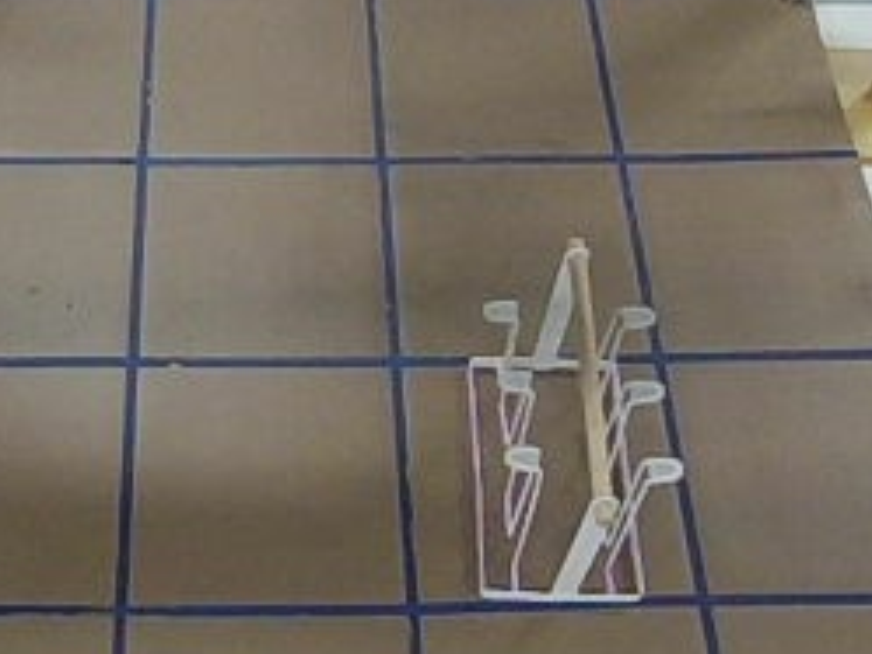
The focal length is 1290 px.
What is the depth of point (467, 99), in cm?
134.0
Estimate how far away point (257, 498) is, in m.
1.115
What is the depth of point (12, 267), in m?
1.233
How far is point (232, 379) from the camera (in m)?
1.172
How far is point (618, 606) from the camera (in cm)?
106.0
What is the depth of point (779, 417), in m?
1.149
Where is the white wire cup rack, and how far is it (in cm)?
(562, 480), 111.5 cm
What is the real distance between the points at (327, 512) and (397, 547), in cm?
6.7
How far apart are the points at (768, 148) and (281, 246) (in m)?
0.507
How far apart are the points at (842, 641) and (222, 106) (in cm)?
77.3
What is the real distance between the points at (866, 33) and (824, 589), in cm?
75.6
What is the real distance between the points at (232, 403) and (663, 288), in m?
0.425
